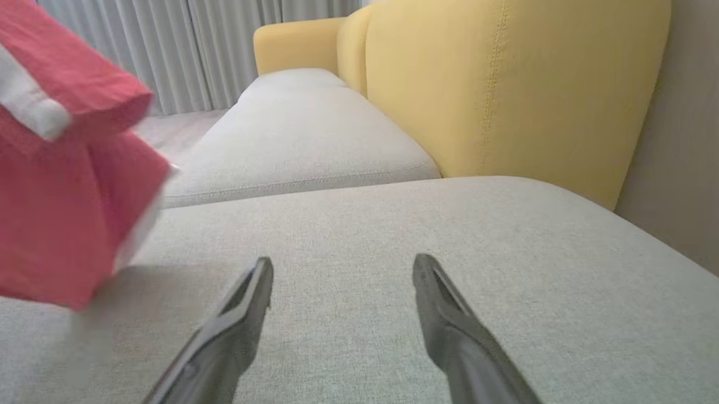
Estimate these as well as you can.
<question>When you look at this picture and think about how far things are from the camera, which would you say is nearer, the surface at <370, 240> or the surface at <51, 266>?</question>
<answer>the surface at <51, 266></answer>
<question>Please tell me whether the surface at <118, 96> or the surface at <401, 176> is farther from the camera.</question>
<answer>the surface at <401, 176></answer>
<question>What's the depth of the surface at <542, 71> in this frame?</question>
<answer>55.0 cm</answer>
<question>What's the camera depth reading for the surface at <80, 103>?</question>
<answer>16.7 cm</answer>
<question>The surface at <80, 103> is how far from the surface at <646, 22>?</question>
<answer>70.4 cm</answer>
